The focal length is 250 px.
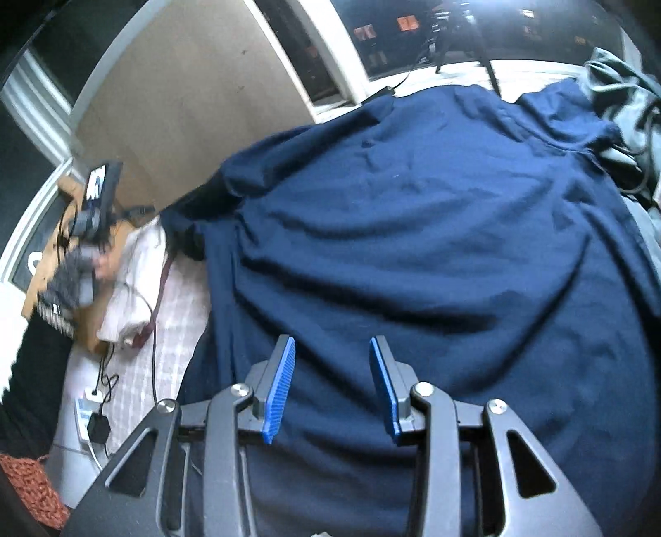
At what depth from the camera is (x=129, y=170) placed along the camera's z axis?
411 mm

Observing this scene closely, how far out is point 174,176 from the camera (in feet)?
1.456

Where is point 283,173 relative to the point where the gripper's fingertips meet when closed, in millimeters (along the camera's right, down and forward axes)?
(-70, -187, 210)

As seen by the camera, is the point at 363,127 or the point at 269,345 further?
the point at 363,127

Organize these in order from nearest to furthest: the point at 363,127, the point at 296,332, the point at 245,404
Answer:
the point at 245,404 → the point at 296,332 → the point at 363,127

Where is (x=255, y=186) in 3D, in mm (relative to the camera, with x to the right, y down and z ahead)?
(-110, -132, 340)

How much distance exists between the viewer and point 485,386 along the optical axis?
5.67 inches

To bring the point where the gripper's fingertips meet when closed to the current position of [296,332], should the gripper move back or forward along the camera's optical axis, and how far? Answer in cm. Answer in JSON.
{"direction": "forward", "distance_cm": 8.2}

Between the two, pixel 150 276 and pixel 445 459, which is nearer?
pixel 445 459

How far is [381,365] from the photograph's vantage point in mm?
89

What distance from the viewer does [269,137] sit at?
345 millimetres

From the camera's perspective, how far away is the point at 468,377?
0.491ft

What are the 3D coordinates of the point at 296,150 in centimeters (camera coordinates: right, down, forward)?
(-5.0, -18.4, 33.1)

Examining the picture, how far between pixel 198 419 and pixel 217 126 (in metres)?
0.466

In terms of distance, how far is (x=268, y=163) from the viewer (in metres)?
0.339

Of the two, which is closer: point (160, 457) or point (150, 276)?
point (160, 457)

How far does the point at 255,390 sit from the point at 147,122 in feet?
1.820

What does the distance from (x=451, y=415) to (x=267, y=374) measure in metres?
0.063

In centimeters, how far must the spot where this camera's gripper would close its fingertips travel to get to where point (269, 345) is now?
11.0

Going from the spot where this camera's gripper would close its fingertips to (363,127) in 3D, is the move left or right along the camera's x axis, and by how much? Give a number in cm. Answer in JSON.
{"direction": "right", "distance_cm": 4.3}

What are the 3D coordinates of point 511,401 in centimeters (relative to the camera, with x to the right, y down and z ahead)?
(12.6, 8.6, 13.0)

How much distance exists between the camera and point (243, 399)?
7.0 centimetres

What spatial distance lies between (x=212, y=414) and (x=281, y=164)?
0.346 meters

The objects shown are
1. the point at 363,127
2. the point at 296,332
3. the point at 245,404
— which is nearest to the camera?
the point at 245,404

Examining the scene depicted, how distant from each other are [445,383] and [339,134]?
32.4 centimetres

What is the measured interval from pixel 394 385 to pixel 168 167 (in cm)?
57.5

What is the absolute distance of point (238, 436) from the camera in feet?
0.198
